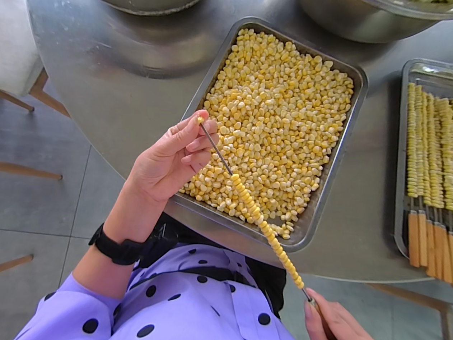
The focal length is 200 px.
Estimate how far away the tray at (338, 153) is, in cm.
35.6
